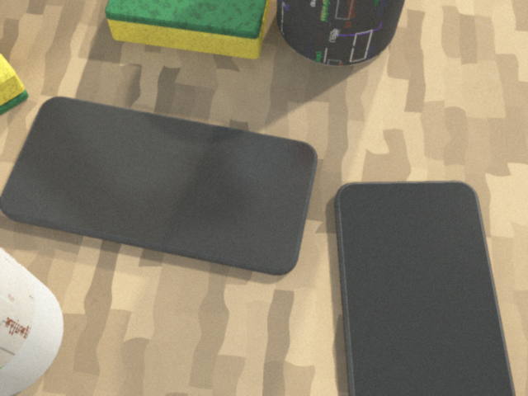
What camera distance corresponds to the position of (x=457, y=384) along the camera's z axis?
10.69 inches

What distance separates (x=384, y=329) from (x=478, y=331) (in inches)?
1.75

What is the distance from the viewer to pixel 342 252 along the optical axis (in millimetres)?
298

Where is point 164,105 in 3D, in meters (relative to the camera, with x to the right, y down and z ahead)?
(-0.057, -0.054, 0.344)

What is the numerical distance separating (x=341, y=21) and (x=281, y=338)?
0.17 meters

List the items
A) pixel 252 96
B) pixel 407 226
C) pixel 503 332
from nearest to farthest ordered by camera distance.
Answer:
pixel 503 332
pixel 407 226
pixel 252 96

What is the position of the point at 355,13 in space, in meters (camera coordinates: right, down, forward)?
(0.048, -0.096, 0.311)

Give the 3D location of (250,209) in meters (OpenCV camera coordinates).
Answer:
(-0.007, 0.006, 0.308)

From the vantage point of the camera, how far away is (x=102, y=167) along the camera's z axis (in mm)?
317

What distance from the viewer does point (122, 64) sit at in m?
0.36

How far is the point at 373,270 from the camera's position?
29.4cm

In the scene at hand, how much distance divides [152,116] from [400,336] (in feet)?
0.57

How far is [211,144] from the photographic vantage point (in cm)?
32.4

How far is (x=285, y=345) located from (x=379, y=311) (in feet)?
0.16

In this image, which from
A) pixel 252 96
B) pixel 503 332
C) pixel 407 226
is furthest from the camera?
pixel 252 96

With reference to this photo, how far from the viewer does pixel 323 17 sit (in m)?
0.32

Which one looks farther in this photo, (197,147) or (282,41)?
(282,41)

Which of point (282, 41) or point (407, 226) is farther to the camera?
point (282, 41)

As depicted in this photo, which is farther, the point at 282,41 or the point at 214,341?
the point at 282,41

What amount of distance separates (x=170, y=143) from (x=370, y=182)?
0.359ft

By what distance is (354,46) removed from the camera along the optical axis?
1.099 ft

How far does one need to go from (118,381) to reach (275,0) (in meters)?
0.24

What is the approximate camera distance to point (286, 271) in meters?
0.29
